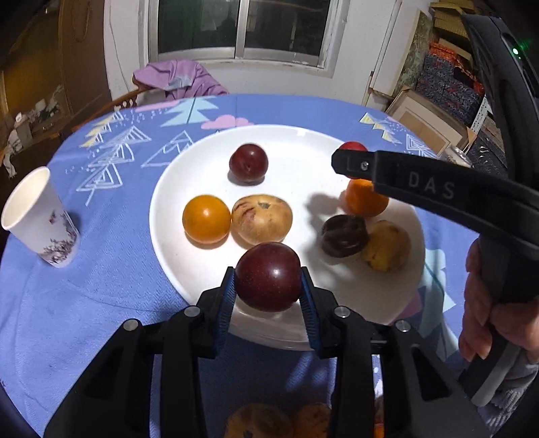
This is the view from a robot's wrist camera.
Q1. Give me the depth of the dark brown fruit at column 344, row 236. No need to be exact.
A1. roughly 15 cm

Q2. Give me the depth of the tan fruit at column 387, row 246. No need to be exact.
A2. roughly 14 cm

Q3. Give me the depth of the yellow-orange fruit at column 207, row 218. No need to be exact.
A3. roughly 14 cm

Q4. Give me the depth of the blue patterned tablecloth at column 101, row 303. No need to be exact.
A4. roughly 12 cm

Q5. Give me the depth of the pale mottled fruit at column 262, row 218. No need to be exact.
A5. roughly 14 cm

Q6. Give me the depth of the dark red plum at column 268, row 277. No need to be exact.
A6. roughly 10 cm

